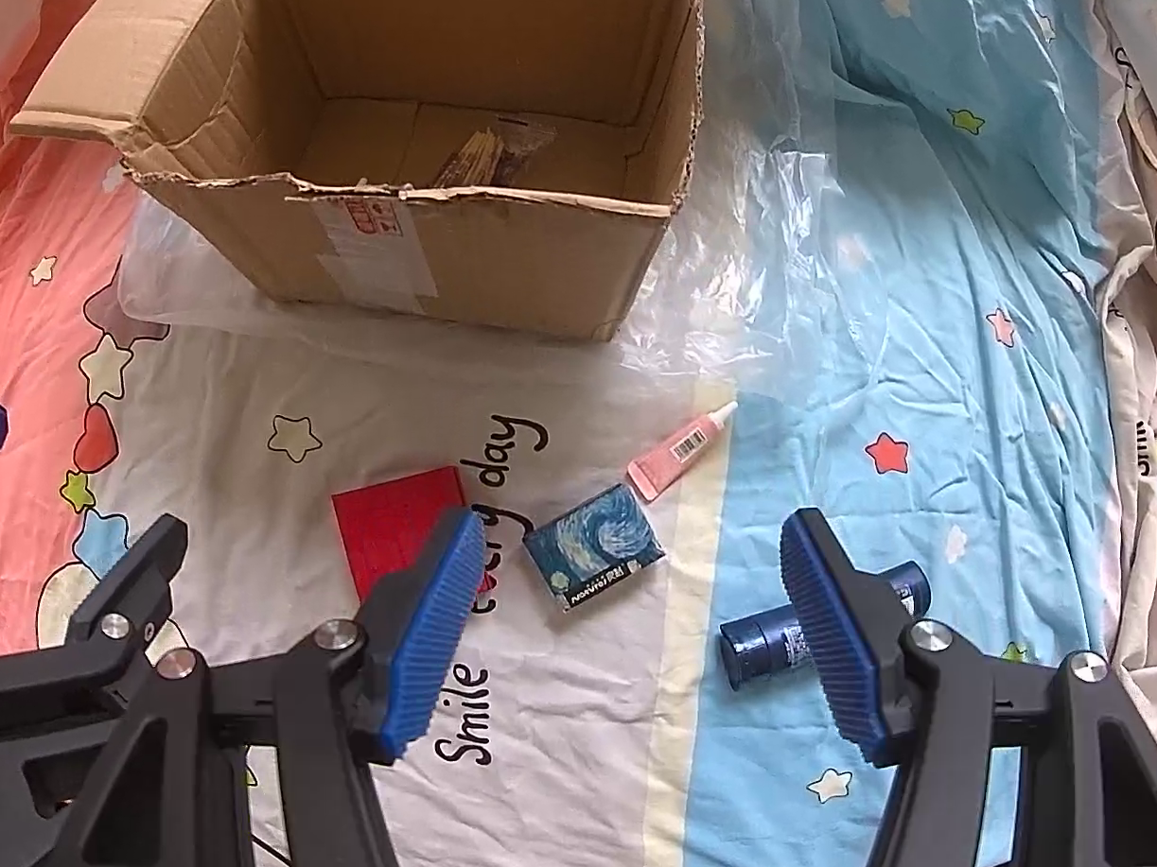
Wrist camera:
If the open brown cardboard box @ (459,256) were picked up and set down at the barcode, it would have traveled across the image to the right.
The vertical direction in the picture that takes the open brown cardboard box @ (459,256) to the small blue swirl-printed box @ (596,546) is down.
The barcode is the target; the vertical direction the open brown cardboard box @ (459,256) needs to travel in the image is down.
